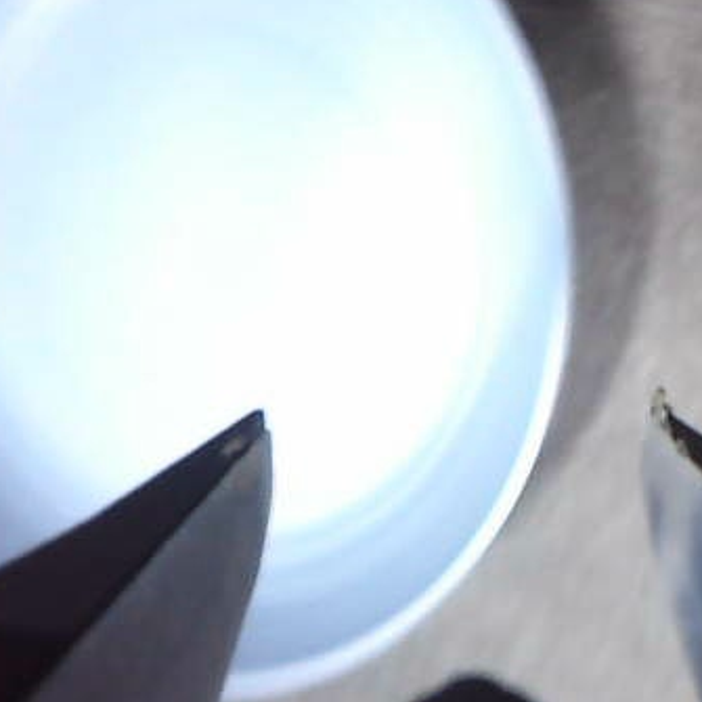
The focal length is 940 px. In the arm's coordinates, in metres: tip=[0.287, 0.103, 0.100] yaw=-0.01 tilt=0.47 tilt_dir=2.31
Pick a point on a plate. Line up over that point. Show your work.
Plate: at (26, 68)
Where the gripper would land: (593, 376)
Offset right in the image: about -0.152 m
Offset up in the image: about 0.073 m
Image right, in the arm's axes = (cos(yaw), sin(yaw)) = (cos(-0.01), sin(-0.01)) = (1.000, -0.010)
Image up, in the arm's axes = (-sin(yaw), cos(yaw)) = (0.010, 1.000)
Move = offset right * image right + offset up * image up = -0.152 * (1.000, -0.010) + 0.073 * (0.010, 1.000) = (-0.151, 0.075) m
Goal = tip + move = (0.287, 0.103) + (-0.151, 0.075) = (0.136, 0.178) m
Distance to move = sqrt((-0.151)^2 + 0.075^2) = 0.169 m
Already lined up (within 0.02 m)? 0.169 >= 0.02, so no
